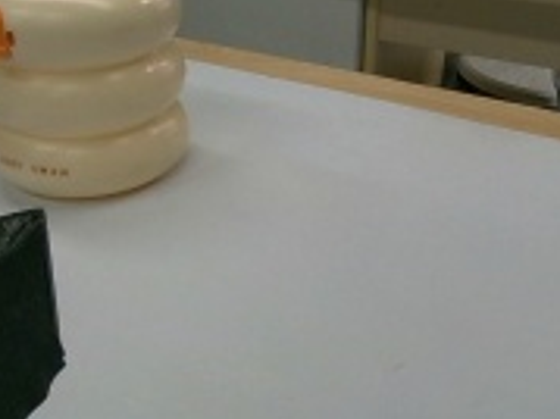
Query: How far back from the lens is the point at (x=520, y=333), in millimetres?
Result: 251 mm
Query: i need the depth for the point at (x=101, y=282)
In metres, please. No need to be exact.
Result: 0.28 m
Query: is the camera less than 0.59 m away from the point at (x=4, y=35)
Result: Yes
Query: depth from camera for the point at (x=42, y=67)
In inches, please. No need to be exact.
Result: 12 in
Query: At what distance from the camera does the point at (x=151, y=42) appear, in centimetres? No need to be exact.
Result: 31 cm
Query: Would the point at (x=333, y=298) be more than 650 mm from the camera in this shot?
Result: No
